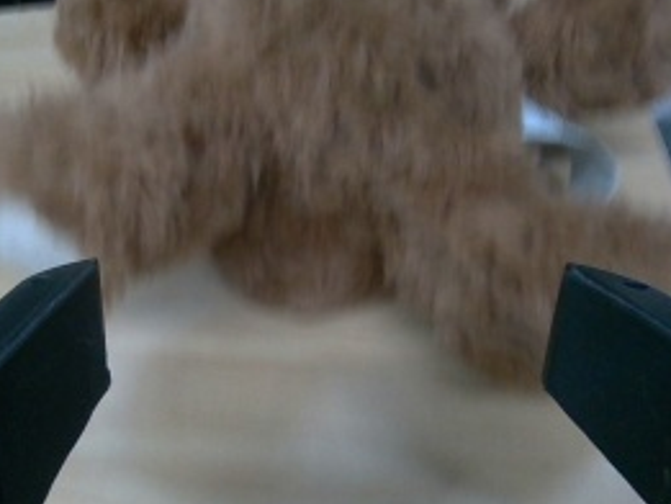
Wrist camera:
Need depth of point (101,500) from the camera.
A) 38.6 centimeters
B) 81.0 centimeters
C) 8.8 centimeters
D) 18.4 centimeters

D

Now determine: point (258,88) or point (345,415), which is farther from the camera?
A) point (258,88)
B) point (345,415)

B

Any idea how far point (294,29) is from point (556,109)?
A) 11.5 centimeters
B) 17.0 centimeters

A

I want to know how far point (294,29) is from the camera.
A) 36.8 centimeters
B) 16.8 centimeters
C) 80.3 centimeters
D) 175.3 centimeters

B

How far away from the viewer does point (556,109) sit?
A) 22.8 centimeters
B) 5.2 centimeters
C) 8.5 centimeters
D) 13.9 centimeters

A

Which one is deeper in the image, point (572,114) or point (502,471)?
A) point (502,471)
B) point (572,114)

B

